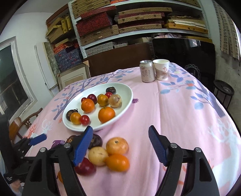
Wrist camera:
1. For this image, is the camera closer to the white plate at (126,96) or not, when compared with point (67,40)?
Yep.
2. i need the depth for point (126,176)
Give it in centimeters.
Roughly 12.8 centimeters from the viewpoint.
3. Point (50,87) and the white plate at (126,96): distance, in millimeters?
approx 1469 millimeters
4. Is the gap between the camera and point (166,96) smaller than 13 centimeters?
Nope.
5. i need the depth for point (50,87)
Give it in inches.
Looks like 46.4 inches.
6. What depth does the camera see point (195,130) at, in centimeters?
Roughly 15.0 centimeters from the viewpoint.
